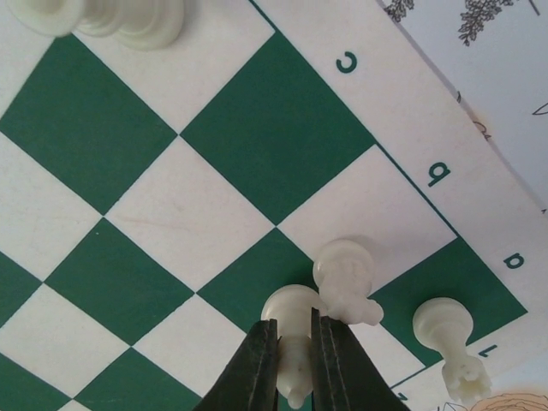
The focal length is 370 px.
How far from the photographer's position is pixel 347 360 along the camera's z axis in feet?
0.22

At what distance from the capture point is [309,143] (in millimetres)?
97

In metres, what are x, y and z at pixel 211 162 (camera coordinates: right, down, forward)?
(-0.017, -0.012, 0.102)

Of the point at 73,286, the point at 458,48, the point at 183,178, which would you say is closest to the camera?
the point at 458,48

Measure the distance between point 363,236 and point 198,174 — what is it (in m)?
0.05

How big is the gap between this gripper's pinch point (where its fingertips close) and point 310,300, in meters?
0.01

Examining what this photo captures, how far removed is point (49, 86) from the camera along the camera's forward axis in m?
0.10

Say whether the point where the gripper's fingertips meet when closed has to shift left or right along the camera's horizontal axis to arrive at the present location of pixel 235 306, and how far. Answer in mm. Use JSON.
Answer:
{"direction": "left", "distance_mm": 19}

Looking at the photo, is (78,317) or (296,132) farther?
(78,317)

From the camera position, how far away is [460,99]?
89mm

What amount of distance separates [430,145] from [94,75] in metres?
0.09

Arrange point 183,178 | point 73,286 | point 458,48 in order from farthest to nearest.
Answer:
1. point 73,286
2. point 183,178
3. point 458,48

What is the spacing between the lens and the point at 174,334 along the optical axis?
5.10 inches

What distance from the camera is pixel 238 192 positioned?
105 millimetres

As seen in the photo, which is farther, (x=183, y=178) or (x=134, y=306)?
(x=134, y=306)

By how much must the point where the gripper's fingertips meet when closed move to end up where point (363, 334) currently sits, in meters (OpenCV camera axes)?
(0.023, 0.008, 0.025)

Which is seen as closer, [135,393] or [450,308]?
[450,308]

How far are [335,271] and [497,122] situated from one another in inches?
2.25

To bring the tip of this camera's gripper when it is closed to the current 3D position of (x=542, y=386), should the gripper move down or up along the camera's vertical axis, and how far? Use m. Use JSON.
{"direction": "down", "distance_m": 0.029}

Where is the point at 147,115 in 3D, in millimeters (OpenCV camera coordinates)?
(-33, -24, 99)

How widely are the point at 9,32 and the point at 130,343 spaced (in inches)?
4.00

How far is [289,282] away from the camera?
115mm

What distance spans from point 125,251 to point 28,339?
0.06 meters

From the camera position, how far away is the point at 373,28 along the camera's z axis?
84 mm

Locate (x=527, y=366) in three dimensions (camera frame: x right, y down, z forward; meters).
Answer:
(0.087, 0.055, 0.120)

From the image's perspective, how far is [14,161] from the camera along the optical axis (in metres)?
0.11

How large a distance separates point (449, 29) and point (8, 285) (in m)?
0.15
